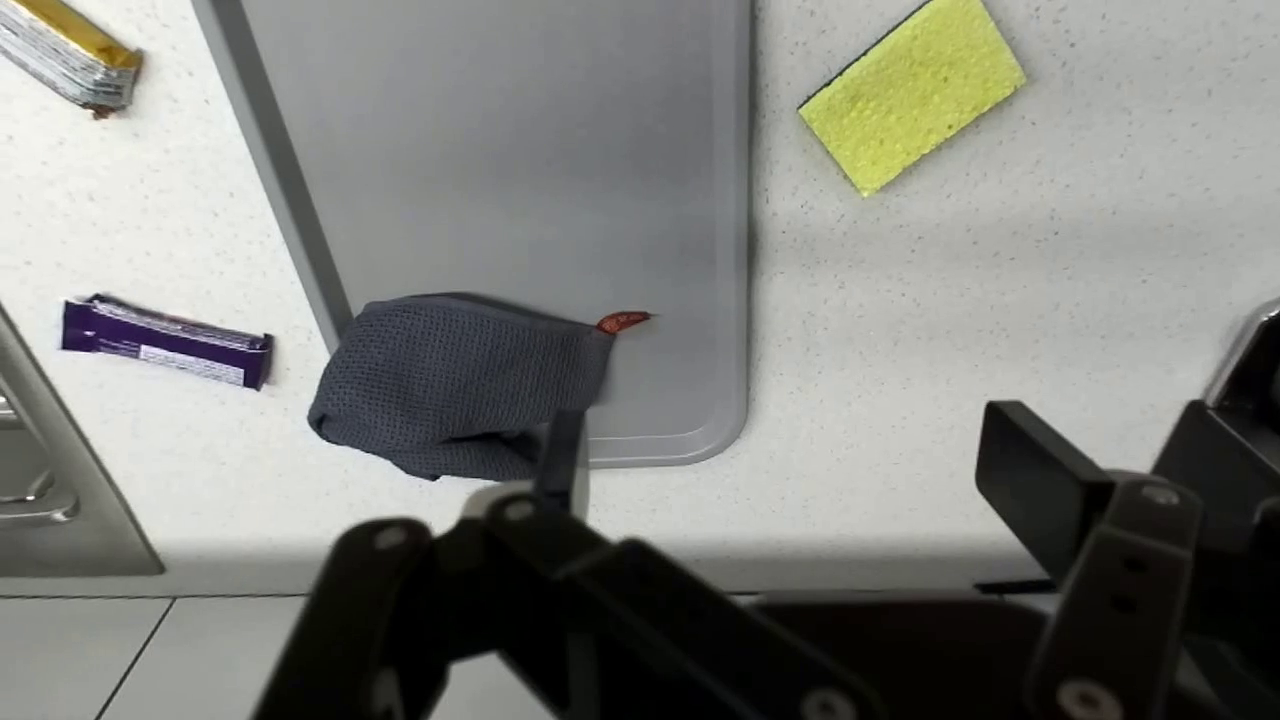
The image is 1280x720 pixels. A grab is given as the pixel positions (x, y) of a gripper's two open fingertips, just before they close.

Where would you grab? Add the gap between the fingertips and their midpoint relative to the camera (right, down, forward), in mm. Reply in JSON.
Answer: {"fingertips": [[172, 374], [176, 294]], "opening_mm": 78, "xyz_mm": [-350, -12, 542]}

